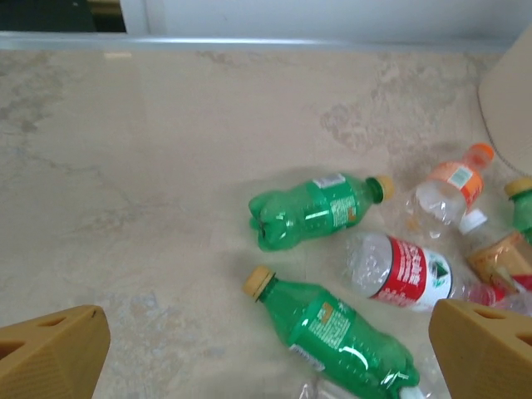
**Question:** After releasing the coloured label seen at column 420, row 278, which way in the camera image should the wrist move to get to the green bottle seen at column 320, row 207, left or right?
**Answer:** Left.

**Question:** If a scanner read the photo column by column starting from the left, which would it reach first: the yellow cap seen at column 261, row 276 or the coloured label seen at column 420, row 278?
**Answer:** The yellow cap.

